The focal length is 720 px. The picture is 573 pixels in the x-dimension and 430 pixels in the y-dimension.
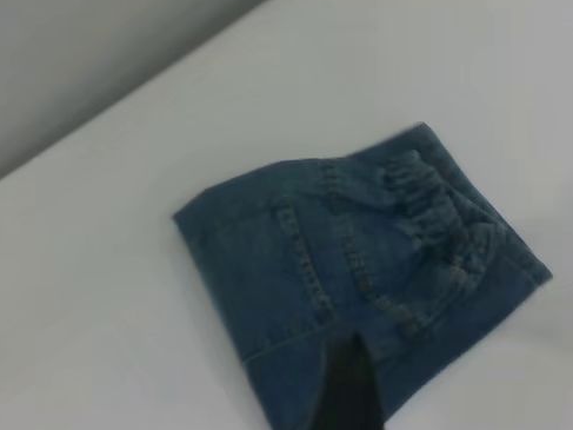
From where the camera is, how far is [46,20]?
1.845ft

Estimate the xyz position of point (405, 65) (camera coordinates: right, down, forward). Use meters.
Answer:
(0.110, -0.139, 0.675)

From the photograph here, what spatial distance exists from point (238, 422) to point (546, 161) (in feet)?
1.105

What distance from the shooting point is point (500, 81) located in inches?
26.18

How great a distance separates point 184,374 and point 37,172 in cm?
22.7

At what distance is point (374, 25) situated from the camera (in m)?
0.701

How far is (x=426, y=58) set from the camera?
67.9 cm

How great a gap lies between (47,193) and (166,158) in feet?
0.347

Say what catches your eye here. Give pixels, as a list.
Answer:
- pants [355, 251]

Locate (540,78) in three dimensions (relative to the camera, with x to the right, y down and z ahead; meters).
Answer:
(0.230, -0.124, 0.667)

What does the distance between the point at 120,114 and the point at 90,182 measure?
72 millimetres

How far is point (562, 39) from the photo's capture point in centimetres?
68.8

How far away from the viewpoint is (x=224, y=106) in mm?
653

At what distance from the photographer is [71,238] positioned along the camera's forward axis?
599 millimetres

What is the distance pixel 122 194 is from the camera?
0.615 meters
